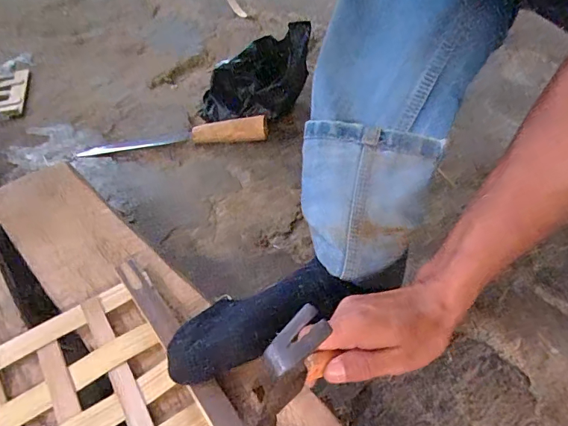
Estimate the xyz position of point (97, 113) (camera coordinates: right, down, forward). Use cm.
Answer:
(-36.5, -19.5, 83.5)

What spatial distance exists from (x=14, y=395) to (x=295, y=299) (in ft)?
0.869

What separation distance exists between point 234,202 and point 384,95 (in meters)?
0.339

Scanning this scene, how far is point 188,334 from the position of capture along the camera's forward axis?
1.246ft

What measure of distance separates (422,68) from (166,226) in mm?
410

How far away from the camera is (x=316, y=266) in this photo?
0.399 meters

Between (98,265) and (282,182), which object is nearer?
(98,265)

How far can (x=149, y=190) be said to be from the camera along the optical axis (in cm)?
66.9

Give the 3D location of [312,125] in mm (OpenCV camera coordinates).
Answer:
(26, -80, 389)

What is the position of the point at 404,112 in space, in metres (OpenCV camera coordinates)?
(0.100, -0.083, 0.352)

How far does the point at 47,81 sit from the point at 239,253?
71.0cm

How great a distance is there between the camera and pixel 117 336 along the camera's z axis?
416 mm

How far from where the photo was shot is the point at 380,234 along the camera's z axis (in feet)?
1.219

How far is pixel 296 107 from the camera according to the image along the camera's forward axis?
77.1cm

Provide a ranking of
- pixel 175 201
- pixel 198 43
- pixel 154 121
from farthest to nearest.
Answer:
pixel 198 43
pixel 154 121
pixel 175 201

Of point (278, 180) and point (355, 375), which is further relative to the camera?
point (278, 180)

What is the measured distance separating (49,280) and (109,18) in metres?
0.943

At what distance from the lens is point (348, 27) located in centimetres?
37.0

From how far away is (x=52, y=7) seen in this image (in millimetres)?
1235

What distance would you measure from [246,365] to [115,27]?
113.7 centimetres

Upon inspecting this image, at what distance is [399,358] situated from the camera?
1.003 ft

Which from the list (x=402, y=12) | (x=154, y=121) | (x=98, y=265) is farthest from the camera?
(x=154, y=121)
